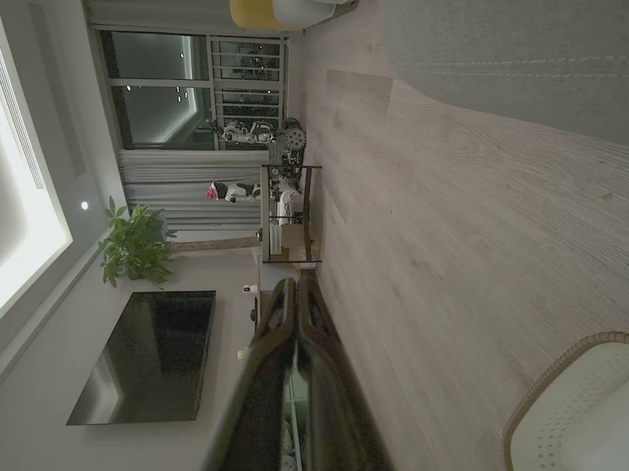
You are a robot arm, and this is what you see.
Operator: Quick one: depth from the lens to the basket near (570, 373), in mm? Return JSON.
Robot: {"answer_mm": 400}
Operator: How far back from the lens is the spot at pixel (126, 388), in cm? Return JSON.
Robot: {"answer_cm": 201.9}
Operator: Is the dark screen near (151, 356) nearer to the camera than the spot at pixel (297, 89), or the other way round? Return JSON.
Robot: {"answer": "dark screen near (151, 356)"}
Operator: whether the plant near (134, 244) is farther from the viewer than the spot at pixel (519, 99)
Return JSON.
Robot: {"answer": true}
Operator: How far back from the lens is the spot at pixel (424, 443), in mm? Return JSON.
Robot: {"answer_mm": 1064}
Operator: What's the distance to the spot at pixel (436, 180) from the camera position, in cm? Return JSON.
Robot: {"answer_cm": 94.5}
